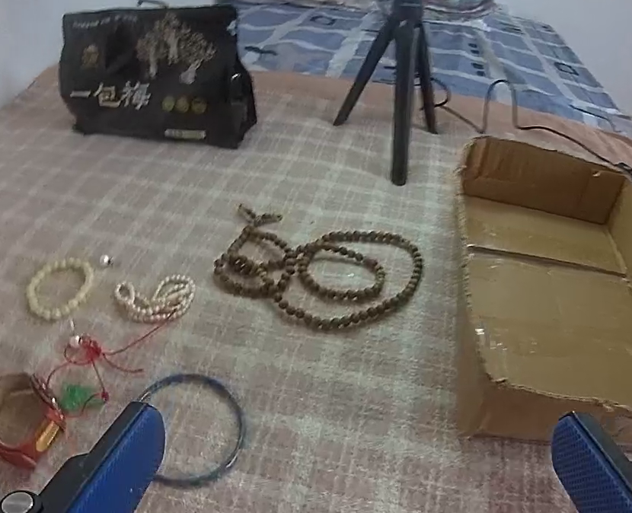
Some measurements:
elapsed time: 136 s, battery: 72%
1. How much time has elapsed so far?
The elapsed time is 136 s.
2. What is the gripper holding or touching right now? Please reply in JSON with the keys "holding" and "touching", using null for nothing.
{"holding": null, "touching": null}
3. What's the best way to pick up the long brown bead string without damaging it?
Grip it gently and lift slowly, letting the loops untangle so the cord isn't strained.
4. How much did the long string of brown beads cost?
I can't tell the price of the brown beads from a photo.
5. Tell me the distance between the camera and the empty cardboard box near [579, 290].
326 mm.
